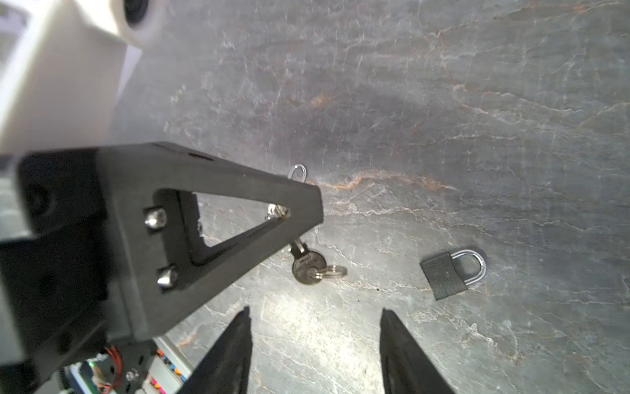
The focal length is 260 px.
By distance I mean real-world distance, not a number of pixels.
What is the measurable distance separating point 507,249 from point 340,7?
1.097 feet

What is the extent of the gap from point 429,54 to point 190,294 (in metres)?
0.32

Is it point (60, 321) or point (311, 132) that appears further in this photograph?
point (311, 132)

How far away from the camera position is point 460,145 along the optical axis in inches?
10.11

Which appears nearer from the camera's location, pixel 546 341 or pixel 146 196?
pixel 146 196

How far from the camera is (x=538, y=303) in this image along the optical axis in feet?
0.71

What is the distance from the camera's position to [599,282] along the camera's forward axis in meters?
0.20

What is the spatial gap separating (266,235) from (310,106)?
255mm

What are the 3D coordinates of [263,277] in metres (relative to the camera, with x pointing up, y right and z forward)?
(-0.088, -0.060, 0.312)

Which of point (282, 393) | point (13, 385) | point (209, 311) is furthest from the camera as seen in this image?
point (209, 311)

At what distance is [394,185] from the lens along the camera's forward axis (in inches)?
10.78

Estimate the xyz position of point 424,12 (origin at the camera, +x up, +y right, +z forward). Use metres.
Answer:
(0.206, 0.130, 0.294)

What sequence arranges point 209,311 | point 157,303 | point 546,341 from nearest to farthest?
point 157,303 → point 546,341 → point 209,311

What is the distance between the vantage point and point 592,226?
21.2 cm

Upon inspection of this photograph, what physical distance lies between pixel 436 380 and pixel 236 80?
412 mm

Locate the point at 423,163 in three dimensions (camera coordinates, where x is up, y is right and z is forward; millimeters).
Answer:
(33, 112, 267)

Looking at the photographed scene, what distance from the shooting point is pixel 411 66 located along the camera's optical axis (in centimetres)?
28.9

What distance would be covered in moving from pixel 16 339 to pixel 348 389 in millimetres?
258

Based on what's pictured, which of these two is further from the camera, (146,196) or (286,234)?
(286,234)

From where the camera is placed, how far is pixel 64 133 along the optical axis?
0.10 meters

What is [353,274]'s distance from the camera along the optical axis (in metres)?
0.28

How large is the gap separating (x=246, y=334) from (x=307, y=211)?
49mm

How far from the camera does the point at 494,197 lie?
0.24 metres
